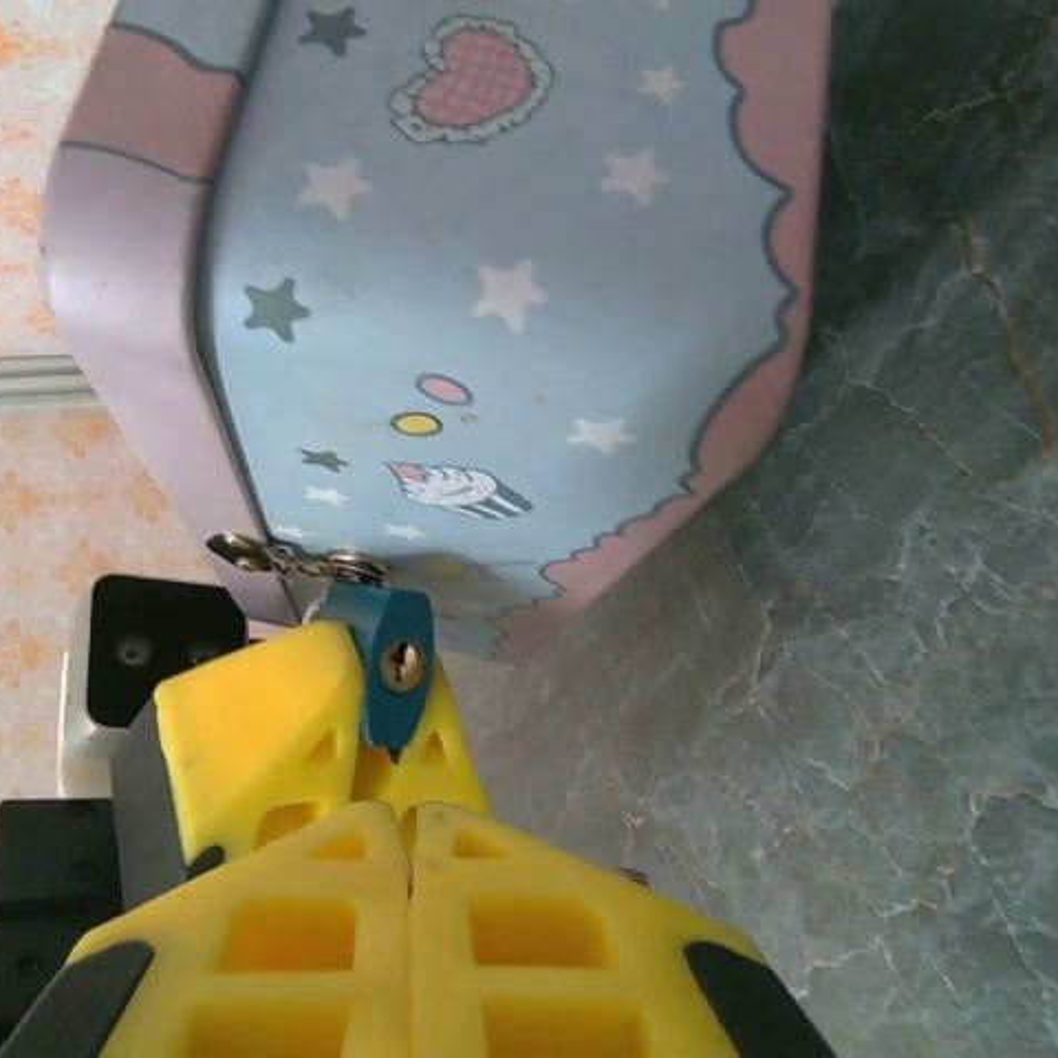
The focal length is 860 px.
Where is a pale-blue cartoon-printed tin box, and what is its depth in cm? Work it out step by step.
Position in the image: (541, 265)
Edges: (60, 329), (807, 329)
Size in pixels = 807 - 60 = 747 px
True size ≈ 7.2 cm
Depth = focal length * true size / size in pixels = 860 * 7.2 / 747 = 8.3 cm
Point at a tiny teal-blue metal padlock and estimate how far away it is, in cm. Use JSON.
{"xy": [391, 642], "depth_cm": 13.5}
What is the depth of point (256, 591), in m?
0.195
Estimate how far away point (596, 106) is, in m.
0.079
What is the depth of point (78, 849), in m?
0.174
